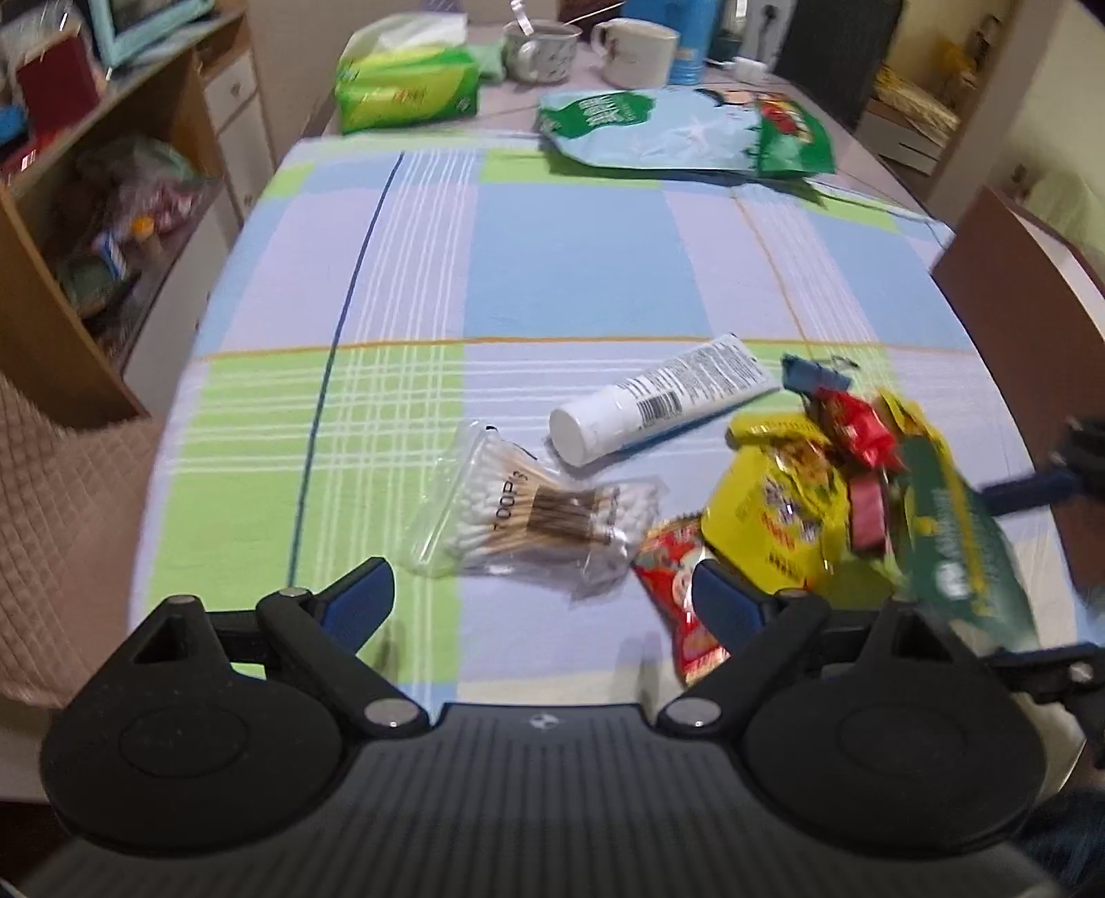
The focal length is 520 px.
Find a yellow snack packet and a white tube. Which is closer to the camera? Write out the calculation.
Yellow snack packet: at (777, 512), depth ≈ 22.1 cm
White tube: at (719, 375), depth ≈ 26.4 cm
Compare the depths: 22.1 < 26.4
Closer: yellow snack packet
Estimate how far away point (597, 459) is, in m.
0.244
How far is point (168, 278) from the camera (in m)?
0.722
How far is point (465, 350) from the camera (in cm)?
27.2
